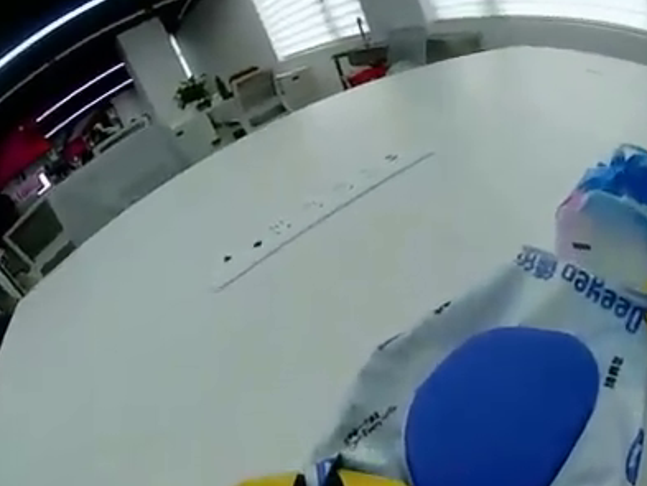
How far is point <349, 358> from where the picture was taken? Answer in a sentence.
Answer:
The z-distance from the camera to point <349, 358> is 198 mm.
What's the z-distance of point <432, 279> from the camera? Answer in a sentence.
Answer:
The distance from the camera to point <432, 279> is 230 mm.
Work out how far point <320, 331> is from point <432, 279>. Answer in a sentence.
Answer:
The Euclidean distance from point <320, 331> to point <432, 279> measures 84 mm.
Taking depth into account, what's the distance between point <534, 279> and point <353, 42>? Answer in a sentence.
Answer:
The segment joining point <534, 279> and point <353, 42> has a length of 3550 mm.
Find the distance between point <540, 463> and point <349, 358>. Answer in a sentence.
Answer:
A straight line from point <540, 463> to point <349, 358> would be 124 mm long.
